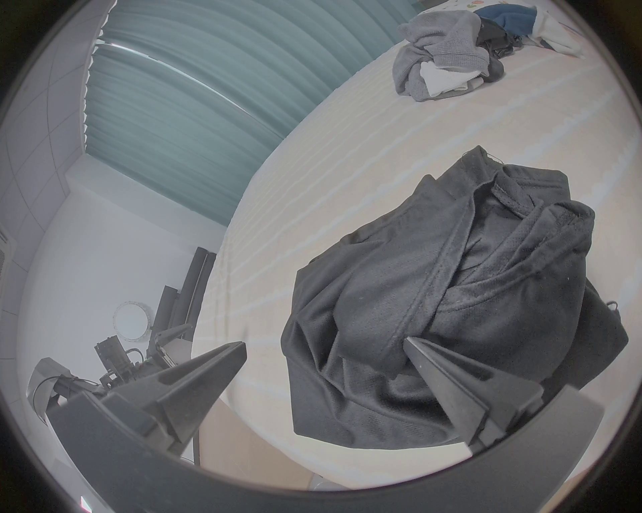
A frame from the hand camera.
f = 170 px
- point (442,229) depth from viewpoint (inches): 4
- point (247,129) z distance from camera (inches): 50
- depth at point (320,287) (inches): 7
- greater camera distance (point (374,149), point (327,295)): point (374,149)
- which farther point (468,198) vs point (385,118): point (385,118)
